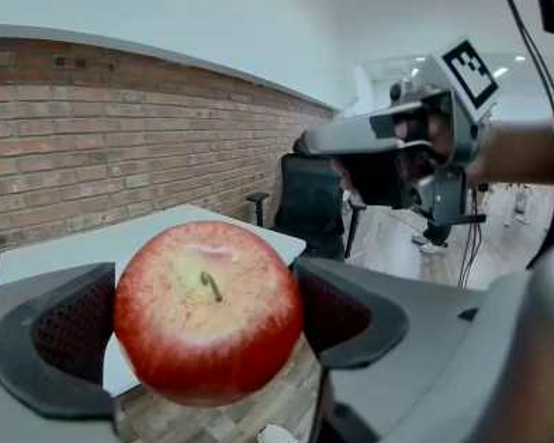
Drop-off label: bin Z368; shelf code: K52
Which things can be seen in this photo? An apple between gripper jaws, a white table, a black office chair, a brick wall, and another gripper device with a black-and-white square marker.
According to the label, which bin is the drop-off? Bin Z368
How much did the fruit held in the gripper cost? Can't tell from the photo.
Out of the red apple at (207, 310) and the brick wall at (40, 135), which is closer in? The red apple.
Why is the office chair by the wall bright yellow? It isn't yellow; it's black.
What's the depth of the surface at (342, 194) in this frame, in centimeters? About 148.8 cm.
